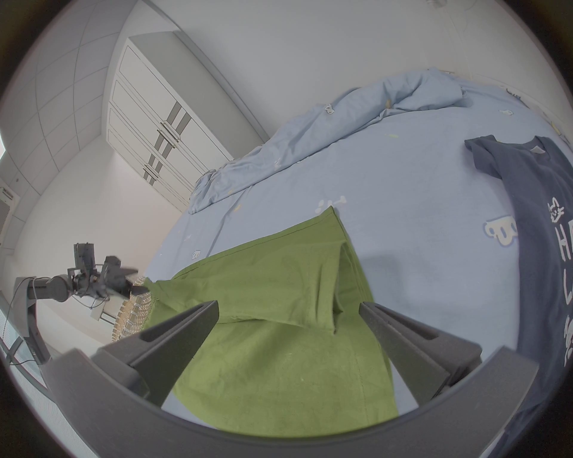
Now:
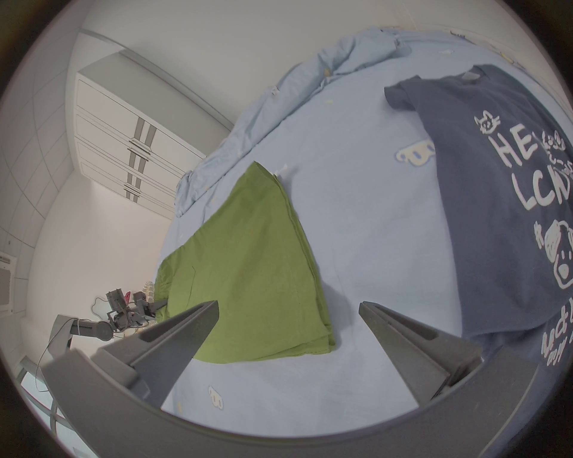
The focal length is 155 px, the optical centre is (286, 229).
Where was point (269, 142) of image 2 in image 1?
[317, 163]
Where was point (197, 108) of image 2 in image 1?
[236, 110]
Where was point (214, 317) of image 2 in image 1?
on the gripper
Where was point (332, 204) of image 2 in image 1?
[414, 270]
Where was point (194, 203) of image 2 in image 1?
[211, 205]
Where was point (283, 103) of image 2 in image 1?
[338, 124]
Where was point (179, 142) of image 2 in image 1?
[210, 138]
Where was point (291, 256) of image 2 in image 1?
[354, 330]
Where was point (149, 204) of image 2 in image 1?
[165, 191]
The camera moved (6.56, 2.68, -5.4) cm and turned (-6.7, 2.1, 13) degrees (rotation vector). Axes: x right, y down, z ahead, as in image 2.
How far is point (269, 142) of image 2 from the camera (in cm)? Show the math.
In image 1: (317, 163)
Lens distortion: too large to triangulate
Depth by eye ≈ 39.3 cm
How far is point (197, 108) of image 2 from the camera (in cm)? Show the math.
In image 1: (236, 110)
Lens distortion: too large to triangulate
Depth by eye ≈ 107.8 cm
